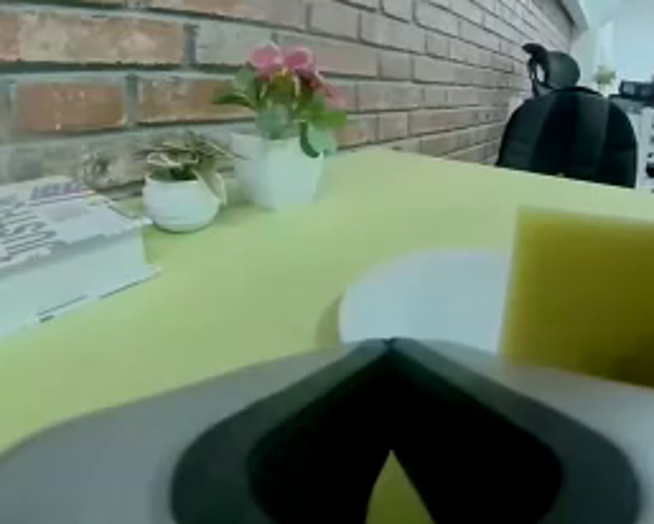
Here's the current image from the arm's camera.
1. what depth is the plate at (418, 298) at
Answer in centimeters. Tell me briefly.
About 21.3 cm.
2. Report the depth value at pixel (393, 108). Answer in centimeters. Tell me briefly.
Somewhere near 68.0 cm.
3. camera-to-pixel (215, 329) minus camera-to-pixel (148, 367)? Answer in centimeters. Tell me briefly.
Roughly 2.9 cm farther from the camera.
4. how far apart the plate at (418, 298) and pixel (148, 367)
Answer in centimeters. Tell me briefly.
Somewhere around 13.8 cm.
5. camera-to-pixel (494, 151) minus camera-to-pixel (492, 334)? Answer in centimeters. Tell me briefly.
104.8 cm.
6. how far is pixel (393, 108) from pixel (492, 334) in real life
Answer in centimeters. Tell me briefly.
Just about 59.5 cm.
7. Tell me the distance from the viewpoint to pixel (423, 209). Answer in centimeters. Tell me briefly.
Somewhere near 36.1 cm.
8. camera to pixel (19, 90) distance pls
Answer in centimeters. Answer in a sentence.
Pixel (19, 90) sits about 26.4 cm away.
